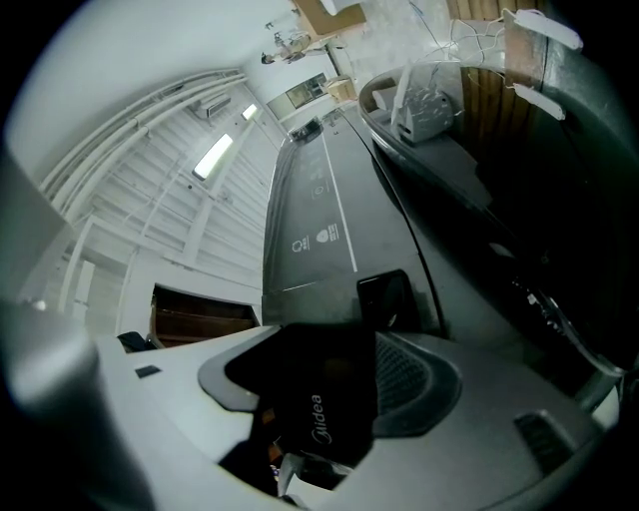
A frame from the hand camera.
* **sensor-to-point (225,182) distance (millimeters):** 2178
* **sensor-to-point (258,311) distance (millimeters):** 1917
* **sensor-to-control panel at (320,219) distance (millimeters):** 116
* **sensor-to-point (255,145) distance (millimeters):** 3138
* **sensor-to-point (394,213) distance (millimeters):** 96
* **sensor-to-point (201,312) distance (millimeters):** 1316
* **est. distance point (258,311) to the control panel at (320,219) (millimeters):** 2177
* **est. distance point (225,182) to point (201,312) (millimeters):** 2091
